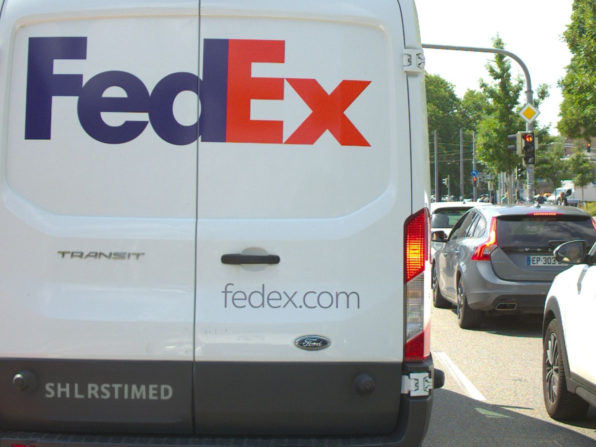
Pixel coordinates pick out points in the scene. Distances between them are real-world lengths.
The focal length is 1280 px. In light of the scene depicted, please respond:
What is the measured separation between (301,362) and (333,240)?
1.65ft

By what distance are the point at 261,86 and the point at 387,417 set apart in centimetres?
143

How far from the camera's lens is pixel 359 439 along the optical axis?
5.14 meters

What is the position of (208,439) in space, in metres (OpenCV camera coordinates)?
(-0.36, 0.86, 5.12)

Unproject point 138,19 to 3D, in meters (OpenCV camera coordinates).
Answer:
(-0.66, -0.83, 5.25)

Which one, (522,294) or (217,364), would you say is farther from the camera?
(522,294)

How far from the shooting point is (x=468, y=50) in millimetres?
32764

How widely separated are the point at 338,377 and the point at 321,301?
0.31 metres

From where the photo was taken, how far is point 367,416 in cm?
511

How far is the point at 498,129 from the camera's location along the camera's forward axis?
40931 mm

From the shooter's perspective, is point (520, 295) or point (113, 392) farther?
point (520, 295)

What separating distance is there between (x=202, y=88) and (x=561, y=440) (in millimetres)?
4089

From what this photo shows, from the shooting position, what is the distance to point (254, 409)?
510 cm

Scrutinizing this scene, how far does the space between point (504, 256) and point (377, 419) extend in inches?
367

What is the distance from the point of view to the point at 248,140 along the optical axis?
5.18 metres

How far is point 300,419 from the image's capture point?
511 centimetres

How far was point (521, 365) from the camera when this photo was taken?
38.7ft

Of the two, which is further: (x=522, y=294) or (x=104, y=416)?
(x=522, y=294)

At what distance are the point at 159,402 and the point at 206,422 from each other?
20 centimetres

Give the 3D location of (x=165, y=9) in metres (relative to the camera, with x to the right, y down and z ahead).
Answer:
(-0.54, -0.88, 5.24)

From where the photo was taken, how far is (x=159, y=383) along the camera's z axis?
201 inches
